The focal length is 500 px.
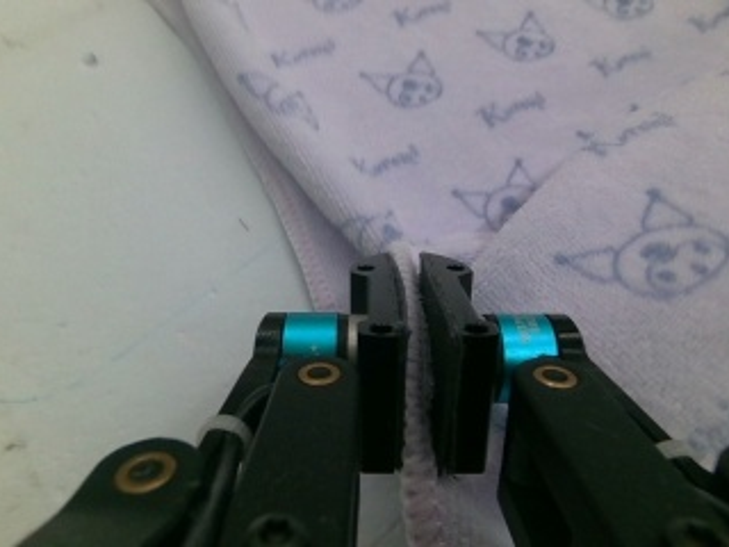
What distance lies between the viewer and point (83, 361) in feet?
0.443

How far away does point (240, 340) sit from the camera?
139 mm

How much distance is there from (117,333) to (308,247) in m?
0.060

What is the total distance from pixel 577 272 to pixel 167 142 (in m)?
0.140

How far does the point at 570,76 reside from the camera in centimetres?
18.8

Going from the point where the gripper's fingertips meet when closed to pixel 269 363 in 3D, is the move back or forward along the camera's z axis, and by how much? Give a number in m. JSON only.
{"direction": "back", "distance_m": 0.033}

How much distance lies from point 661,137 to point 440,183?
0.247 feet

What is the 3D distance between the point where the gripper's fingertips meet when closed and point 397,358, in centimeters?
3.4

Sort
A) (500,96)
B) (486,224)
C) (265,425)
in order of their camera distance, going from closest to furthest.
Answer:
(265,425)
(486,224)
(500,96)

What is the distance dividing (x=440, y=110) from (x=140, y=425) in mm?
141

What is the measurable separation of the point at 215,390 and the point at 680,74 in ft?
0.663

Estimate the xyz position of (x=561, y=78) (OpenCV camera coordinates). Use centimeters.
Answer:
(7.5, -7.4, 18.7)

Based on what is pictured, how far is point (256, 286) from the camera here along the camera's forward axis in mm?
147

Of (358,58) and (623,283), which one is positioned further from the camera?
(358,58)

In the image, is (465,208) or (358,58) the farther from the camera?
(358,58)

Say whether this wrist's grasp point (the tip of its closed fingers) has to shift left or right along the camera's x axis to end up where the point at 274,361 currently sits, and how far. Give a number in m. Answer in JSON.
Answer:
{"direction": "left", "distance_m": 0.023}

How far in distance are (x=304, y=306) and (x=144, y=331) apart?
4.7 cm

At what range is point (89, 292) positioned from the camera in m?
0.145

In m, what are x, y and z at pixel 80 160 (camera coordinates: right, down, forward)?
(-0.097, -0.039, 0.168)

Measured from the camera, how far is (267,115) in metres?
0.159

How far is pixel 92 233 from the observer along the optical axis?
154 mm

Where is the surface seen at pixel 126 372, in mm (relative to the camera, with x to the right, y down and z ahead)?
(-65, 27, 134)

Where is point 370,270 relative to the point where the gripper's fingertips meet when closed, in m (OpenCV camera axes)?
(-0.007, -0.008, -0.008)

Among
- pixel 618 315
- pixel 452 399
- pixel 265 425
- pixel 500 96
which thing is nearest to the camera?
pixel 265 425

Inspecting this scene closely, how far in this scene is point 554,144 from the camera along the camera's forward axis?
172 millimetres

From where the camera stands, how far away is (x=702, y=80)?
0.602ft

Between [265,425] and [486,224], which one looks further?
[486,224]
